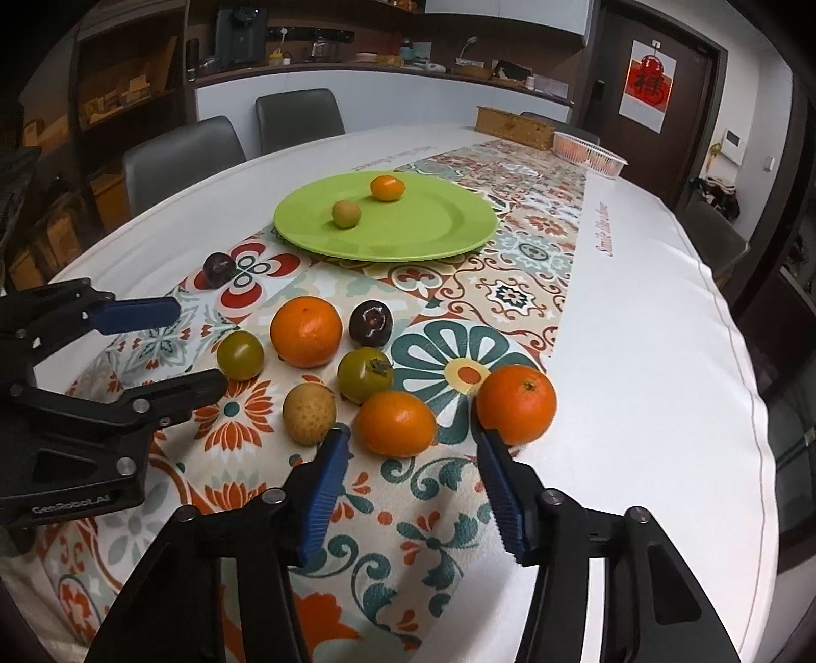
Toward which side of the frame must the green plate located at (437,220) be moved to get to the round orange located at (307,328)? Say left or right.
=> Left.
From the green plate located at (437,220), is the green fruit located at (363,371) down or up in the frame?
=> Down.
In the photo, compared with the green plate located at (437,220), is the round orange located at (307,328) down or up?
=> Down.
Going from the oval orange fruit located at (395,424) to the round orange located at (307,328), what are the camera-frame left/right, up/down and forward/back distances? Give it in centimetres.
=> Left: 4.6 centimeters / up: 4.3 centimeters / forward: 2.4 centimeters.
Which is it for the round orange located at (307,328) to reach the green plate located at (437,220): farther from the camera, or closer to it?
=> Farther.
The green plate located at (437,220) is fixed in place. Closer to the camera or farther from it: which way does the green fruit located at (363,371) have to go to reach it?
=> Farther.
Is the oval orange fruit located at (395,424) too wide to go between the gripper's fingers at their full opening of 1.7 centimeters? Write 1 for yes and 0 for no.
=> 1
